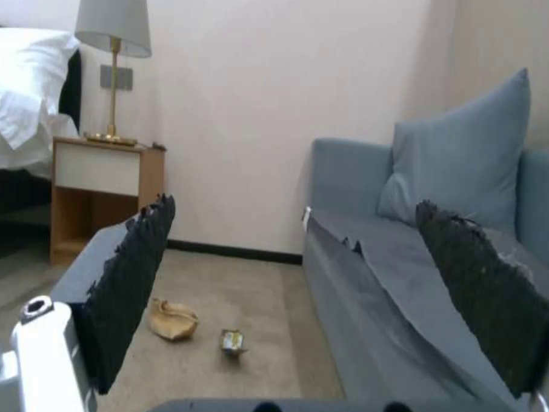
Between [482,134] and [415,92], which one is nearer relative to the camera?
[482,134]

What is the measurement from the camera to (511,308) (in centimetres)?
8.0

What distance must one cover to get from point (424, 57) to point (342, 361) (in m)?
1.526

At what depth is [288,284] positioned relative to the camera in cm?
150.8

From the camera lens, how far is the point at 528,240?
1.016m

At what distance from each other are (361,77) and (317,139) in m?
0.405

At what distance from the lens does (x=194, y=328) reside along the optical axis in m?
0.953

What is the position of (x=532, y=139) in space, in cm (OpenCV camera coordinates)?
(102.8, -19.8, 117.9)

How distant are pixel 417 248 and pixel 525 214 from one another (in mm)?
505

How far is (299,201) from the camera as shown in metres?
1.782

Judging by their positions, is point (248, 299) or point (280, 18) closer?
point (248, 299)

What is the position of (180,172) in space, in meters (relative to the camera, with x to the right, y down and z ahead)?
(-0.558, -0.145, 1.732)

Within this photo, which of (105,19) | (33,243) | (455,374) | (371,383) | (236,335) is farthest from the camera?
(33,243)

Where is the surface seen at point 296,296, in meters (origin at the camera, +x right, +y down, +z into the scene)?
(0.100, 0.320, 1.385)

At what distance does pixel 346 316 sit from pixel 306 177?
1.077 meters

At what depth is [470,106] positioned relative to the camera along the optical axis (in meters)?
1.195

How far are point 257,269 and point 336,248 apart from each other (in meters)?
0.798

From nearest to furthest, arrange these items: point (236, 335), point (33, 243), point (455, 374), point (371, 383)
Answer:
point (455, 374) < point (371, 383) < point (236, 335) < point (33, 243)

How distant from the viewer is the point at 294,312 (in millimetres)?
1247

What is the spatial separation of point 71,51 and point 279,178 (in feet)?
4.085

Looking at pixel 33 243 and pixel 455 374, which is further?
pixel 33 243

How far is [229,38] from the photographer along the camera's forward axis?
5.533ft

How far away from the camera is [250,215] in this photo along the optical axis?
1773 mm
